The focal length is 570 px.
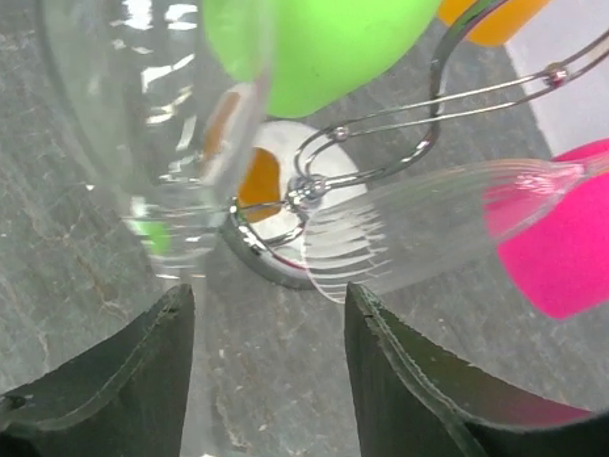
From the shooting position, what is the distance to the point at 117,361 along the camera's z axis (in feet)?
0.297

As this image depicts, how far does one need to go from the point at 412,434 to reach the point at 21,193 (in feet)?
1.154

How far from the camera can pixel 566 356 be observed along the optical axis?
1.990 ft

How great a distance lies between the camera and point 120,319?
0.370m

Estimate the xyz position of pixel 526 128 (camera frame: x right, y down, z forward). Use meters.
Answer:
(0.276, -0.125, 0.719)

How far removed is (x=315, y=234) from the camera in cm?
29.9

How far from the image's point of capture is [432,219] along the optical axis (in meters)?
0.262

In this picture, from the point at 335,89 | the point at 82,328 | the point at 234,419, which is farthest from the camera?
the point at 234,419

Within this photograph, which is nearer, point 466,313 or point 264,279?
point 264,279

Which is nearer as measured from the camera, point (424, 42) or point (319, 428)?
point (319, 428)

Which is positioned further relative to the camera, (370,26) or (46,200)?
(46,200)

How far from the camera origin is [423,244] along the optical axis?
0.270m

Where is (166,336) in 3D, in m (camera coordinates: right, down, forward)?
(-0.027, 0.021, 0.107)

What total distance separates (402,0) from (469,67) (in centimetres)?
52.1

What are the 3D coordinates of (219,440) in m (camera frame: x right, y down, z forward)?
(-0.057, 0.143, 0.378)

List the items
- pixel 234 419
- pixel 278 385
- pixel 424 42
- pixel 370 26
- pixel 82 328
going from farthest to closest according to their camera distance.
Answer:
pixel 424 42
pixel 278 385
pixel 234 419
pixel 82 328
pixel 370 26

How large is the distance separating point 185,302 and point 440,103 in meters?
0.259

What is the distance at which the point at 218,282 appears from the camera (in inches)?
16.46

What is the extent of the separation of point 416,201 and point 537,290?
0.090 metres

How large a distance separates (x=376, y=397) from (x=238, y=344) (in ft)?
1.030

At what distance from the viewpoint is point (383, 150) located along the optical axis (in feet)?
1.849

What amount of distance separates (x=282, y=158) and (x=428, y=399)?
409mm

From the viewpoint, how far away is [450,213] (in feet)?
0.841
